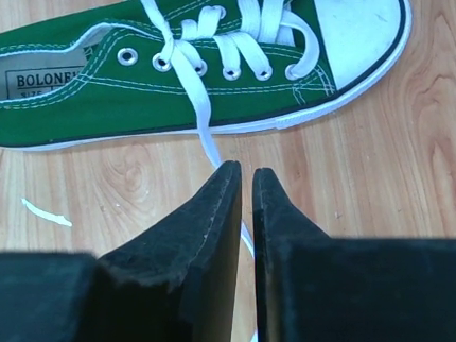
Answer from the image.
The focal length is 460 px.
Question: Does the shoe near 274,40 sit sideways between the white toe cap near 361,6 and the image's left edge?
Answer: yes

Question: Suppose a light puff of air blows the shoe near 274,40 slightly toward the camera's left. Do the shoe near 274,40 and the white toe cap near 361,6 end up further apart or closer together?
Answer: further apart

